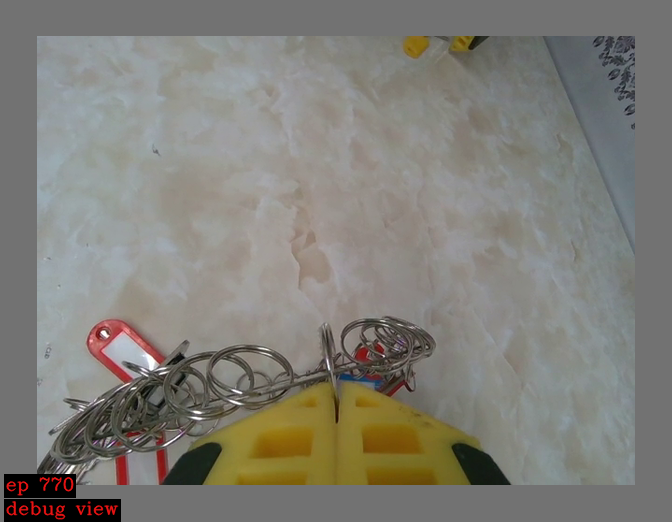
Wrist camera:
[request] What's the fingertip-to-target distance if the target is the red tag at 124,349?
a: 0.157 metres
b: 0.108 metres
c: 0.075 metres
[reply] a
